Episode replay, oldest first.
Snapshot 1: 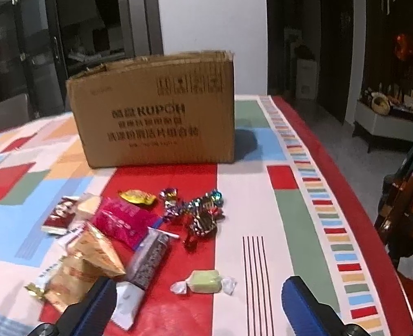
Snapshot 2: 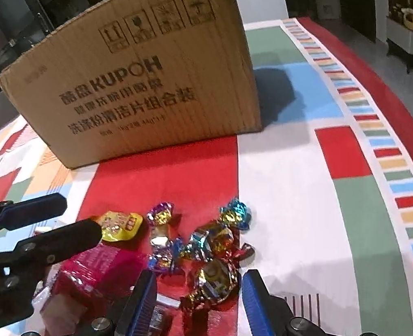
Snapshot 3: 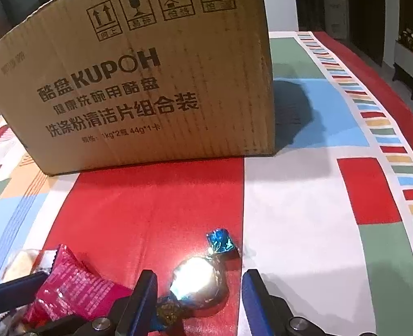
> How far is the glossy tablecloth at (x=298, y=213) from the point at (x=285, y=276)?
~4.3 centimeters
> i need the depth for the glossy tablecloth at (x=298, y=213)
Roughly 14.6 centimeters.
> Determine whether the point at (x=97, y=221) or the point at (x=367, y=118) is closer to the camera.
Looks like the point at (x=97, y=221).
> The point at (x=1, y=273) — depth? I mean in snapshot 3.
That's 15.4 centimeters.
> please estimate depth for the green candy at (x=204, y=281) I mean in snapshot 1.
Its depth is about 18.9 centimeters.
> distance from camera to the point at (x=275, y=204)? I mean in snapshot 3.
Its depth is about 15.5 centimeters.
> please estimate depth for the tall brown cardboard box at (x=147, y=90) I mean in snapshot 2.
The depth is 19.8 centimeters.
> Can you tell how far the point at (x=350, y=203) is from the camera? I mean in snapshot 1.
The depth is 27.4 centimeters.
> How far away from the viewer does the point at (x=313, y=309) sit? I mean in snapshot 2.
11.5 centimeters, roughly.
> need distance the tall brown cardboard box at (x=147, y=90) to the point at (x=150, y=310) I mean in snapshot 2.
About 16.4 centimeters apart.
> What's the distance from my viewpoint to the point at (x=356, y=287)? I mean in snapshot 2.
It's roughly 11.5 centimeters from the lens.
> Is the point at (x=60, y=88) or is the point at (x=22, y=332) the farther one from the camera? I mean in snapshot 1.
That's the point at (x=60, y=88).
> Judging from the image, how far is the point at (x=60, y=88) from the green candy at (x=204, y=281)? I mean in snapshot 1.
Somewhere around 186.9 centimeters.
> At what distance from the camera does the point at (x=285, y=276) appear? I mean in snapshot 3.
I'd estimate 11.9 centimeters.
